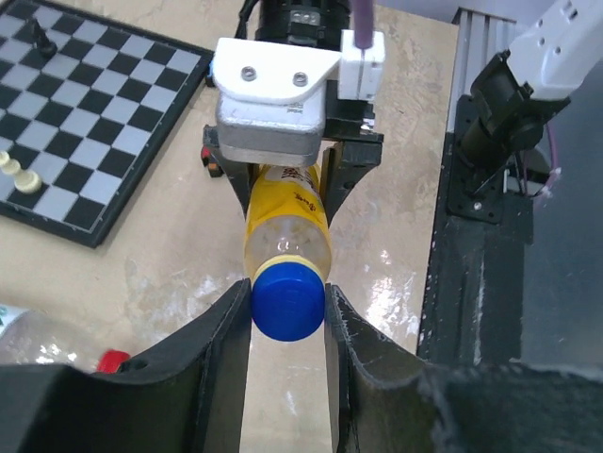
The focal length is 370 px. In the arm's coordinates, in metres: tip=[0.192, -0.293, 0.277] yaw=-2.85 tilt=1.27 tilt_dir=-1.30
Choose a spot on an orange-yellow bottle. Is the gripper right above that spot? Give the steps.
Orange-yellow bottle: at (287, 241)
Spot straight below the gripper: (287, 290)
Gap right in the picture ≈ 0.000 m
Gap up in the picture ≈ 0.026 m
Picture right, in the arm's axes = (cos(yaw), sin(yaw)) = (cos(-2.85), sin(-2.85)) = (-0.958, -0.287)
Picture up, in the arm's axes = (-sin(yaw), cos(yaw)) = (0.287, -0.958)
Move = gap right × picture right + gap up × picture up = 0.000 × (-0.958, -0.287) + 0.026 × (0.287, -0.958) = (0.007, -0.025) m
Target = tip + move = (0.192, -0.293) + (0.007, -0.025) = (0.199, -0.318) m
Distance to move = √(0.007² + (-0.025)²) = 0.026 m
Lined up (within 0.02 m)? 0.026 ≥ 0.02, so no
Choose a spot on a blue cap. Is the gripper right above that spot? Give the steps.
Blue cap: at (287, 294)
Spot straight below the gripper: (287, 290)
Gap right in the picture ≈ 0.000 m
Gap up in the picture ≈ -0.003 m
Picture right, in the arm's axes = (cos(yaw), sin(yaw)) = (cos(-2.85), sin(-2.85)) = (-0.958, -0.287)
Picture up, in the arm's axes = (-sin(yaw), cos(yaw)) = (0.287, -0.958)
Move = gap right × picture right + gap up × picture up = 0.000 × (-0.958, -0.287) + (-0.003) × (0.287, -0.958) = (-0.001, 0.003) m
Target = tip + move = (0.192, -0.293) + (-0.001, 0.003) = (0.191, -0.290) m
Distance to move = √((-0.001)² + 0.003²) = 0.003 m
Lined up (within 0.02 m)? 0.003 < 0.02, so yes
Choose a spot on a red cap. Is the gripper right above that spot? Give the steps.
Red cap: at (111, 359)
Spot straight below the gripper: (287, 290)
Gap right in the picture ≈ -0.157 m
Gap up in the picture ≈ -0.007 m
Picture right, in the arm's axes = (cos(yaw), sin(yaw)) = (cos(-2.85), sin(-2.85)) = (-0.958, -0.287)
Picture up, in the arm's axes = (-sin(yaw), cos(yaw)) = (0.287, -0.958)
Move = gap right × picture right + gap up × picture up = -0.157 × (-0.958, -0.287) + (-0.007) × (0.287, -0.958) = (0.148, 0.052) m
Target = tip + move = (0.192, -0.293) + (0.148, 0.052) = (0.340, -0.241) m
Distance to move = √(0.148² + 0.052²) = 0.157 m
Lined up (within 0.02 m)? 0.157 ≥ 0.02, so no
